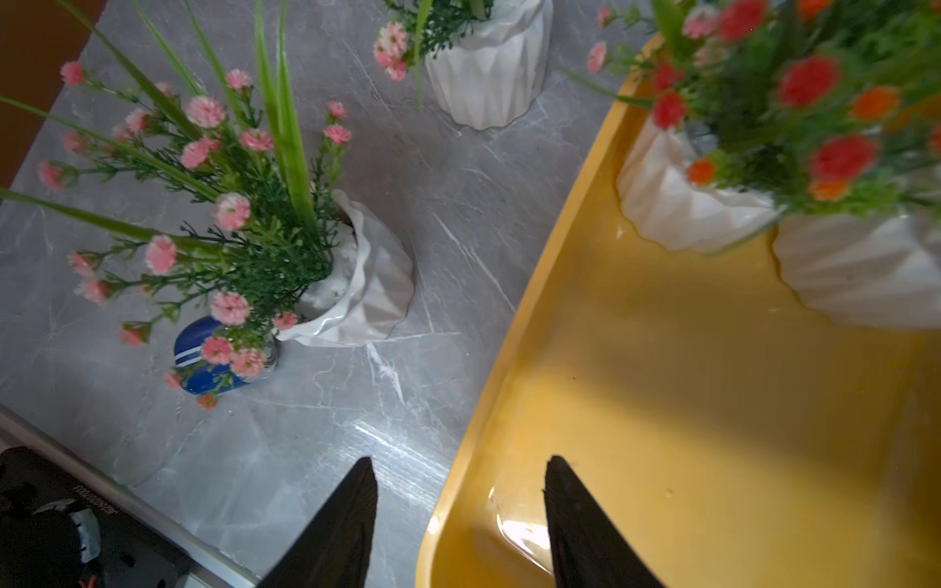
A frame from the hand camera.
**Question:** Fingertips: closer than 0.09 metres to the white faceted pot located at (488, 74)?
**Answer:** No

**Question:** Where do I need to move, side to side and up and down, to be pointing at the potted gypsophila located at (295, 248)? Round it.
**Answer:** Left: 0.08 metres / up: 0.03 metres

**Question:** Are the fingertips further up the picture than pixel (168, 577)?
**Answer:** Yes

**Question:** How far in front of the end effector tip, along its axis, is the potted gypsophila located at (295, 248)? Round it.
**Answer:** About 0.08 metres

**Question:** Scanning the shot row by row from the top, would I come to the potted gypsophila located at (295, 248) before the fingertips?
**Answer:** Yes

